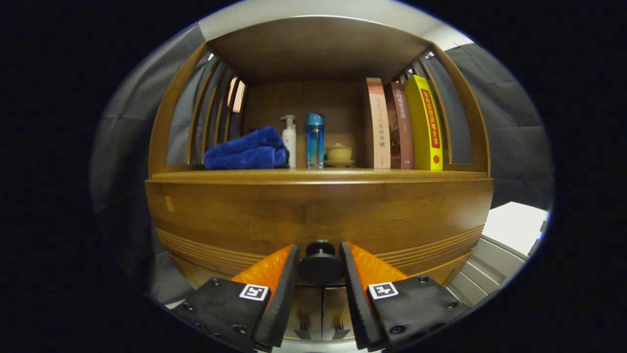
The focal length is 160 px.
How far into the scene is the drawer knob near (320, 267), counting from the camera?
1) 19 cm
2) 29 cm
3) 12 cm
3) 12 cm
How far into the scene is the surface at (231, 266), counting from the camera?
1) 15 cm
2) 8 cm
1) 15 cm
How far into the scene is the blue towel near (248, 155), counting from the camera?
1) 18 cm
2) 30 cm
3) 11 cm
2) 30 cm
How far into the scene is the surface at (406, 191), counting from the camera?
1) 60 cm
2) 30 cm
3) 15 cm
3) 15 cm
